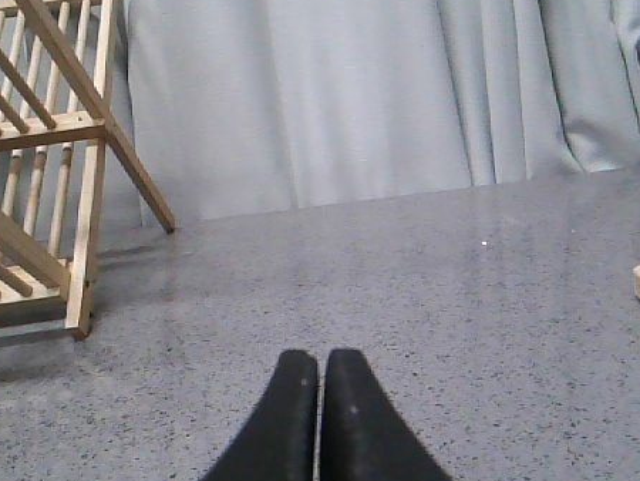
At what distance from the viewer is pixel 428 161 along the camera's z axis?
2.522 ft

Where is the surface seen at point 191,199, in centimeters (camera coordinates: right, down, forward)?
(-14.6, -4.6, 79.6)

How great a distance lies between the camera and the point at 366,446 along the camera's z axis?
8.5 cm

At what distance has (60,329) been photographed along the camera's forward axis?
1.759ft

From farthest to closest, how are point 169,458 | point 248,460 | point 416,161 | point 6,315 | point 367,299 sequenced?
point 416,161 → point 6,315 → point 367,299 → point 169,458 → point 248,460

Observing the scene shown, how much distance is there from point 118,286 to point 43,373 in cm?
15.6

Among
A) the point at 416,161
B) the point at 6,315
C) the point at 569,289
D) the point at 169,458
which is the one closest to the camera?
the point at 169,458

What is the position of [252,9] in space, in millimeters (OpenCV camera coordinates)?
(-73, -249, 746)

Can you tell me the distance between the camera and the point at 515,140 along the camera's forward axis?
75.2 centimetres

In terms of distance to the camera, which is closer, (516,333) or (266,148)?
(516,333)

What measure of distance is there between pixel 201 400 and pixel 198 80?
0.44 metres

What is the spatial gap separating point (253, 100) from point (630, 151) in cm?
40.9

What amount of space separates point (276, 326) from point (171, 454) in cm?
14.3

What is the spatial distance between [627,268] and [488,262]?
0.319 ft

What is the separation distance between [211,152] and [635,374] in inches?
20.96

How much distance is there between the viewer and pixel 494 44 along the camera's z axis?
72.0 centimetres

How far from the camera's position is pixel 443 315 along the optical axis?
17.94 inches

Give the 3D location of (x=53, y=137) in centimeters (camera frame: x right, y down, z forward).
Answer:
(-21.9, -8.5, 57.6)

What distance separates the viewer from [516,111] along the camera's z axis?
0.74 m

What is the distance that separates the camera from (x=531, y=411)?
336 mm

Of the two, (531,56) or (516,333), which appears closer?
(516,333)

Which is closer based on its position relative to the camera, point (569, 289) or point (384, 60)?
point (569, 289)

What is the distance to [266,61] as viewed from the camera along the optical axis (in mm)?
765
